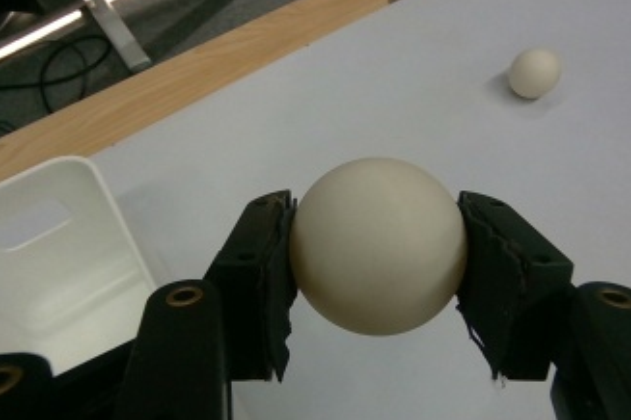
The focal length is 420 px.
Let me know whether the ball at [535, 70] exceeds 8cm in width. no
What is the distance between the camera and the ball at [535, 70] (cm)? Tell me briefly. Roughly 33.4cm from the viewpoint.
